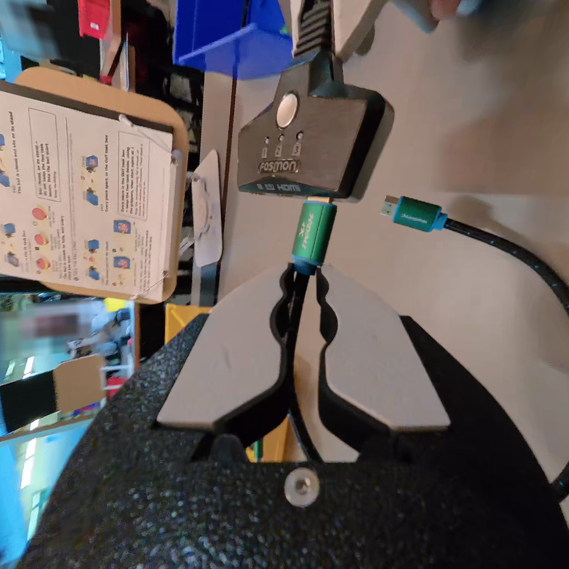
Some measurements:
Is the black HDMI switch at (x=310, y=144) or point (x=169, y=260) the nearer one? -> The black HDMI switch at (x=310, y=144)
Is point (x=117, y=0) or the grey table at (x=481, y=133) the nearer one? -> The grey table at (x=481, y=133)
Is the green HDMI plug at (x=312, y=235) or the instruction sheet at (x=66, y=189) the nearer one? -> The green HDMI plug
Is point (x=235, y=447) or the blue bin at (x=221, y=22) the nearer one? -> Point (x=235, y=447)
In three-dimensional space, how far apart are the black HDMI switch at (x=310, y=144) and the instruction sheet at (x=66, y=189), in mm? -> 514 millimeters
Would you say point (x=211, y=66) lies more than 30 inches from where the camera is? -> Nope
